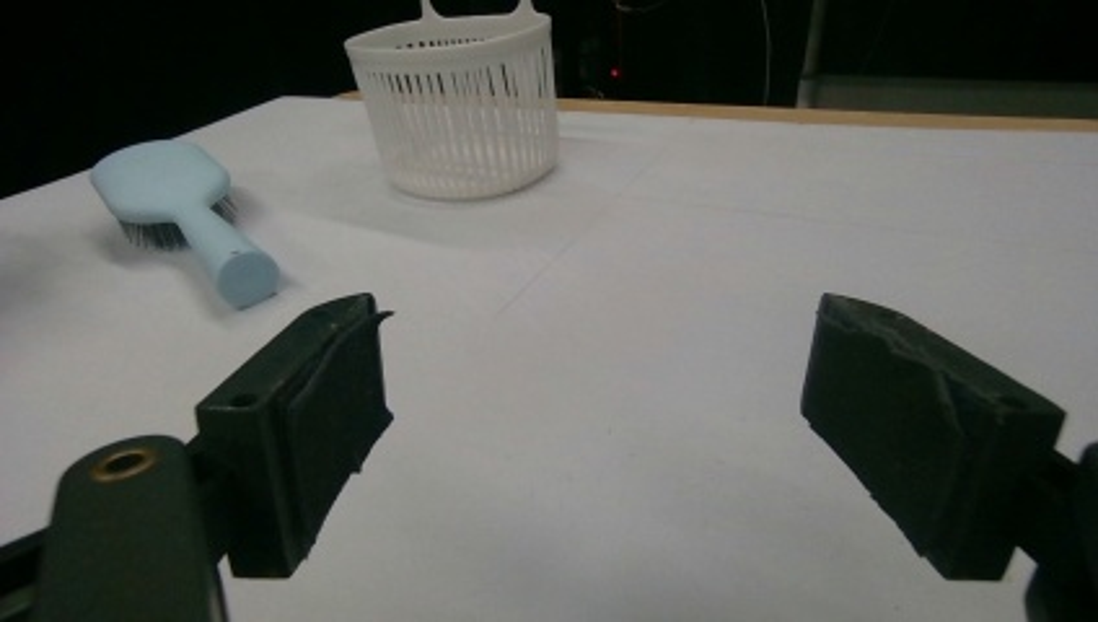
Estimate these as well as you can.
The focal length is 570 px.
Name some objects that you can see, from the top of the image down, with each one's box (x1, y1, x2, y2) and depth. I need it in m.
- white plastic basket: [344, 0, 559, 200]; 0.321 m
- light blue hairbrush: [91, 140, 280, 308]; 0.339 m

